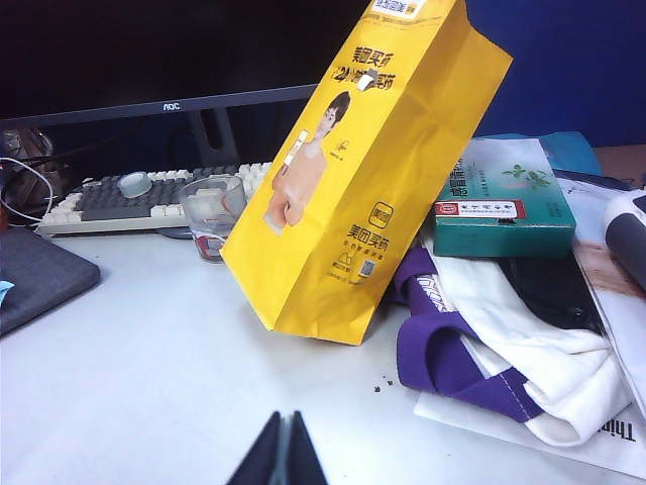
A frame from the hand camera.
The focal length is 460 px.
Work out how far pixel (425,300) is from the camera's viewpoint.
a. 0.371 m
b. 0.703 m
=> a
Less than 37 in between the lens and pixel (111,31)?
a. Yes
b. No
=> a
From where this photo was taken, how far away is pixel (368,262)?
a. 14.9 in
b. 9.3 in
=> a
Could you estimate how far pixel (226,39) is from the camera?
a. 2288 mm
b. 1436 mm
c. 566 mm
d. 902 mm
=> c
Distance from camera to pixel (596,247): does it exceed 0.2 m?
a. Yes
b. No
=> a
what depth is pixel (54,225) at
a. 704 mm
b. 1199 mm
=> a
